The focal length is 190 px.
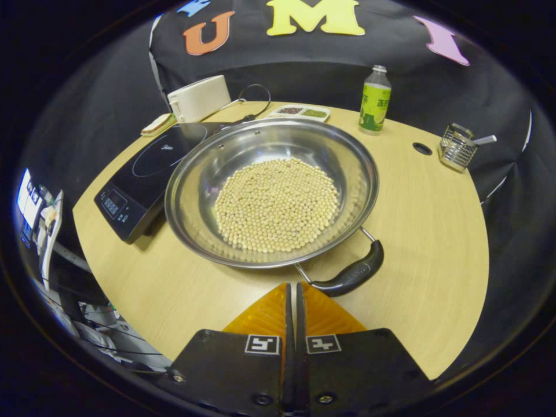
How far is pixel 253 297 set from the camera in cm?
19.8

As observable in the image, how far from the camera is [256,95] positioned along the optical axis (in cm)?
62.1

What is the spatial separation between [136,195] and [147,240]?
95mm

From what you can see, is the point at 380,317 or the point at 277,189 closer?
the point at 380,317

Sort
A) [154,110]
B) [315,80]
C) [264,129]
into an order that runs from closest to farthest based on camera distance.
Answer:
[264,129]
[315,80]
[154,110]

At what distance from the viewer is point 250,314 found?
9.6 cm

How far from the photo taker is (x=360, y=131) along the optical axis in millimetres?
397

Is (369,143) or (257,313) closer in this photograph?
(257,313)

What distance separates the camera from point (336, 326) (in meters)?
0.079

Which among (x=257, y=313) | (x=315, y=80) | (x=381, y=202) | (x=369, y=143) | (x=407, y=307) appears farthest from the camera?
(x=315, y=80)

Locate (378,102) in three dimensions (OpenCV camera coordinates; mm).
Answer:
(215, -268, 300)

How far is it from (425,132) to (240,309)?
69.4 centimetres

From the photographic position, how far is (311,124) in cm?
27.4

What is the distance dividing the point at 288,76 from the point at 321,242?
0.697 m

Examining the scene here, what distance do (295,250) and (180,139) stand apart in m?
0.390

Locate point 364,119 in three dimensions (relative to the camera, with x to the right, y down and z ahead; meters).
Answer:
(0.202, -0.244, 0.359)

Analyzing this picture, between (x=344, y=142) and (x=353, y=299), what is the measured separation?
0.790 feet

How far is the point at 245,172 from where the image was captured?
29.8cm

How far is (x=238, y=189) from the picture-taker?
280 millimetres

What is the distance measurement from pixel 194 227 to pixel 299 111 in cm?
46.6

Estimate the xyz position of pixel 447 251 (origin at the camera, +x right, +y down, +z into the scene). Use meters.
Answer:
(0.251, 0.071, 0.181)

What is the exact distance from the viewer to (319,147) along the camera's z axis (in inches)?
10.93

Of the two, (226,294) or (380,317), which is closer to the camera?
(380,317)
